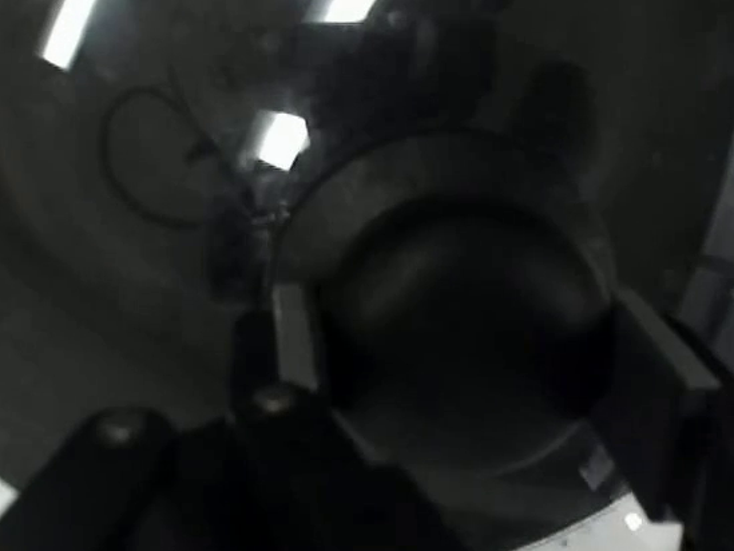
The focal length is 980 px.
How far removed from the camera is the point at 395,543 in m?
0.10

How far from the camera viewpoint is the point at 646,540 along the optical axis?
380 mm

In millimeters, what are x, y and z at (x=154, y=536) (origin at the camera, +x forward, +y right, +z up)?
(111, -24, -30)

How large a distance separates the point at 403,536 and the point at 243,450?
31 millimetres

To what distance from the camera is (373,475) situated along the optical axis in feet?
0.34

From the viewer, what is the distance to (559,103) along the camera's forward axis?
8.66 inches

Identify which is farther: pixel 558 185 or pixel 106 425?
pixel 558 185

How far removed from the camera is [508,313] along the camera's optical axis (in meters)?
0.15

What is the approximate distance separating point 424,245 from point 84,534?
0.242 ft

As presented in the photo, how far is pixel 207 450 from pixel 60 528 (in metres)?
0.03

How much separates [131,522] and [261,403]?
0.03 m

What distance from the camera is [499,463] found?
16.3 cm

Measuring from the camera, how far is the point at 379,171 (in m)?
0.17

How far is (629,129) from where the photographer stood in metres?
0.23

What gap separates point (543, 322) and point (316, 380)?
0.04m

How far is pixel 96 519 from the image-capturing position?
100mm

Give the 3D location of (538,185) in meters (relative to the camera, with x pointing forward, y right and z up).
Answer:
(0.167, 0.028, 0.015)

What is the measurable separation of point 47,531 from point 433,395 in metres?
0.07

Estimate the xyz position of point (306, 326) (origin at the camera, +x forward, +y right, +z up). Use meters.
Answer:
(0.147, -0.009, -0.008)
